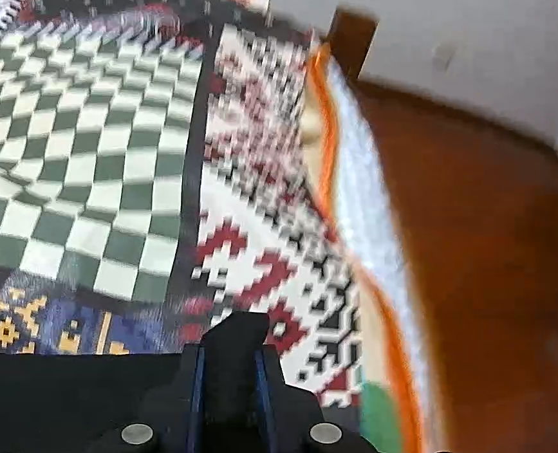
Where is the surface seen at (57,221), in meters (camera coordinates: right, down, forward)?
(-0.088, -0.004, 0.143)

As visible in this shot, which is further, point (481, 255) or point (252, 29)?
point (481, 255)

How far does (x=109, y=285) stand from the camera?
136 millimetres

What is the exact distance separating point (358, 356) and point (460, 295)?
0.903m

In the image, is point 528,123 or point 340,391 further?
point 528,123

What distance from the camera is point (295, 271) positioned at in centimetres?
15.6

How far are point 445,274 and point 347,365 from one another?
916mm

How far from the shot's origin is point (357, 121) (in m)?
0.440

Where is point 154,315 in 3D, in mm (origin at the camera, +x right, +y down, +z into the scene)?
(-44, 32, 135)

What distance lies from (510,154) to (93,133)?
1721mm

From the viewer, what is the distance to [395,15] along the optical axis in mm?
1185

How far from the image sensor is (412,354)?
0.286 metres

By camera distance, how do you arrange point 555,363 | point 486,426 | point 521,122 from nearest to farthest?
1. point 486,426
2. point 555,363
3. point 521,122

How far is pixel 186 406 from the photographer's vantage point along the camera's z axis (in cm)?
8.3

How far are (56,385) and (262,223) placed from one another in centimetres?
10.1

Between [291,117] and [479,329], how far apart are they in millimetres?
838

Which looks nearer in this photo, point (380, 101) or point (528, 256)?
point (528, 256)

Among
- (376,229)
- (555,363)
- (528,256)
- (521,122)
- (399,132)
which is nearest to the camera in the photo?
(376,229)

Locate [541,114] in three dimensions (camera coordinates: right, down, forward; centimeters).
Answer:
(124.0, -54.3, 151.5)

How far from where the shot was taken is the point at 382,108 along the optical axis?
1388mm

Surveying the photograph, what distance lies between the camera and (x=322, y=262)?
0.164 m

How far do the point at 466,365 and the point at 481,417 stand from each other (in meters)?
0.128

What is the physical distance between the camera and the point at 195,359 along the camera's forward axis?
10.5 cm
